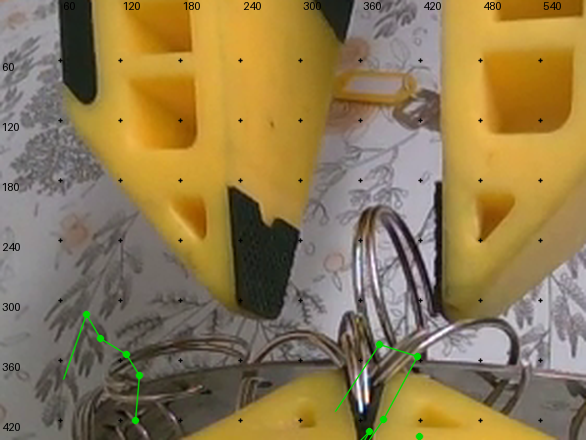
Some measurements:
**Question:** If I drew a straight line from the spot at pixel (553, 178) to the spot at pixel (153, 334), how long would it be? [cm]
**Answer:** 28 centimetres

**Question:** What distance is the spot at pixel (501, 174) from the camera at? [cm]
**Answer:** 9 centimetres

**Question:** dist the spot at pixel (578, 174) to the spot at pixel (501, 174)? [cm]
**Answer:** 1 centimetre

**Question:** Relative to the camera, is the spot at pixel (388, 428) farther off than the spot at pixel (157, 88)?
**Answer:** no

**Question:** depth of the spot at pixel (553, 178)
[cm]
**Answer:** 9 centimetres

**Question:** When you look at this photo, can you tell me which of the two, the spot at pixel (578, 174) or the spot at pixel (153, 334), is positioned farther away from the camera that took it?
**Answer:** the spot at pixel (153, 334)

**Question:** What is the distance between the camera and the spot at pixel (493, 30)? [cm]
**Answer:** 9 centimetres

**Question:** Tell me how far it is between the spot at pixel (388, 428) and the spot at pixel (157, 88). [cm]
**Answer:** 6 centimetres

